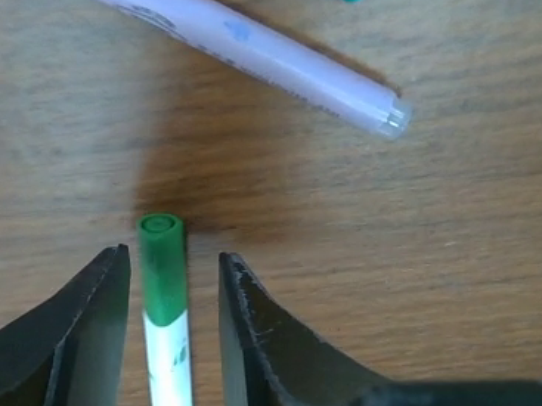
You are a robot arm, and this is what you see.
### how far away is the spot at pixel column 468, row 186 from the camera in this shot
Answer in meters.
approximately 0.155 m

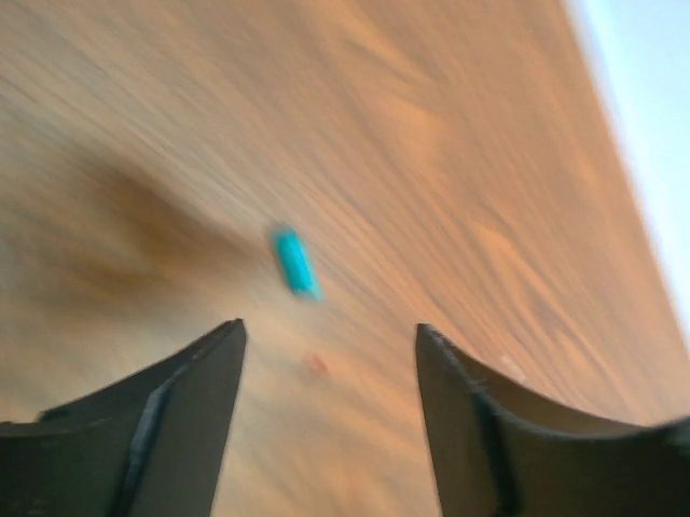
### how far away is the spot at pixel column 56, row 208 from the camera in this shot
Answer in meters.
approximately 0.147 m

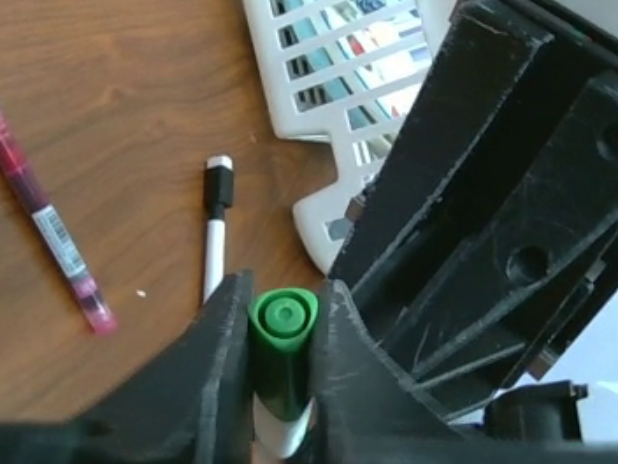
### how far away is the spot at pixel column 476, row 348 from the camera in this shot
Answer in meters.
approximately 0.179 m

